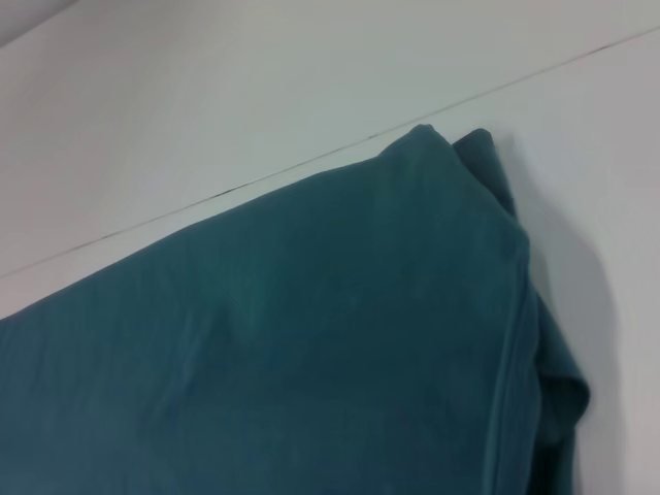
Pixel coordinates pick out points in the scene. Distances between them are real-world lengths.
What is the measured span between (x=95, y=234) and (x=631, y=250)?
0.388m

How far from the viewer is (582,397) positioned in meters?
0.225

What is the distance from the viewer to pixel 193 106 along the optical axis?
0.546 meters

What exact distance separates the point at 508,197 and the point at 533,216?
0.046ft

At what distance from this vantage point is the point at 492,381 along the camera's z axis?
23.4 cm

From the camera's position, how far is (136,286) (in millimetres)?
375

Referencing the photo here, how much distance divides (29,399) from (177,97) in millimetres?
298

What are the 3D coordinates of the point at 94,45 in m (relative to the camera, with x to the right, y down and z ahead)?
(-0.306, -0.260, 0.800)

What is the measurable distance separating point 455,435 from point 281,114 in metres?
0.299

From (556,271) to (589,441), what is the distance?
7.4cm

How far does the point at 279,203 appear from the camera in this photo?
325 millimetres

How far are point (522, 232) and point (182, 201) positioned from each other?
276 mm

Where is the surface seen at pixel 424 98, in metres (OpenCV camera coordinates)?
(0.055, -0.094, 0.387)

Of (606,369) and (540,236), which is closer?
(606,369)

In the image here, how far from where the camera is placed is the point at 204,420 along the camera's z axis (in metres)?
0.294

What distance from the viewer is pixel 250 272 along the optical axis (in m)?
0.322

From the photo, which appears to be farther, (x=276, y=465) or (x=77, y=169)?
(x=77, y=169)

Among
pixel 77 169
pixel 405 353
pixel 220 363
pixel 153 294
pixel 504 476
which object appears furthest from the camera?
pixel 77 169

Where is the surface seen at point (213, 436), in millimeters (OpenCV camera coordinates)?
(-55, 84, 285)

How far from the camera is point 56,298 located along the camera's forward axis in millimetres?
420

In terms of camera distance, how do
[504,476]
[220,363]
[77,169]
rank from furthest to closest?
1. [77,169]
2. [220,363]
3. [504,476]

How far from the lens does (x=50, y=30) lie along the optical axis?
954 mm

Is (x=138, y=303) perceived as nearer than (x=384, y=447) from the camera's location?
No
